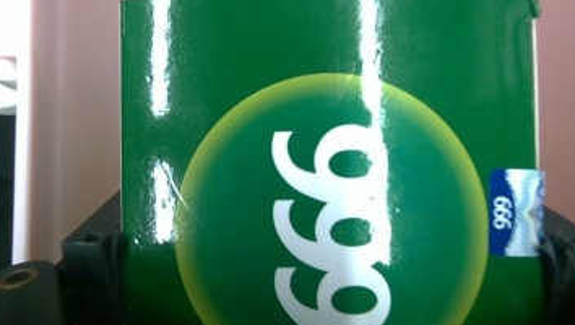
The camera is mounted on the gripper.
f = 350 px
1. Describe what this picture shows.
A close-up of a glossy green package with large white digits in a yellow-edged circle, seen between dark gripper parts.
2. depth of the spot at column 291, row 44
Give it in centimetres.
6.2 cm
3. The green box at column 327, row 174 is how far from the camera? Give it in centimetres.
6.3 cm
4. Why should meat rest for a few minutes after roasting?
Resting helps the meat hold on to its juices when it is cut.
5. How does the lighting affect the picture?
Bright glare streaks on the glossy surface
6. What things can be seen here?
A shiny green box with a small blue and silver sticker, black gripper parts at the lower edges, and a pale surface behind.
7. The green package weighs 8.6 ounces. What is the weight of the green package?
8.6 ounces
